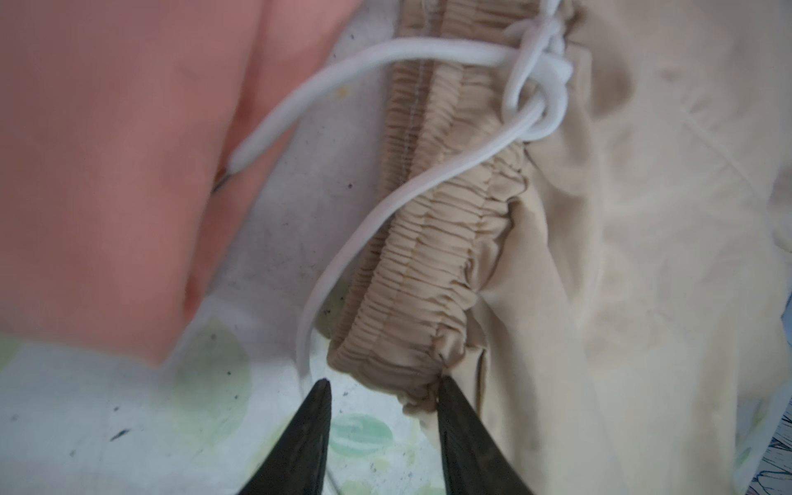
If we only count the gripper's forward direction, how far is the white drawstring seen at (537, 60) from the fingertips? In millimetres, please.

~31 millimetres.

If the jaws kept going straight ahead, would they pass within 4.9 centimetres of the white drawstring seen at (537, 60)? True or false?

False.

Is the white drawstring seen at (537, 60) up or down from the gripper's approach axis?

Up.

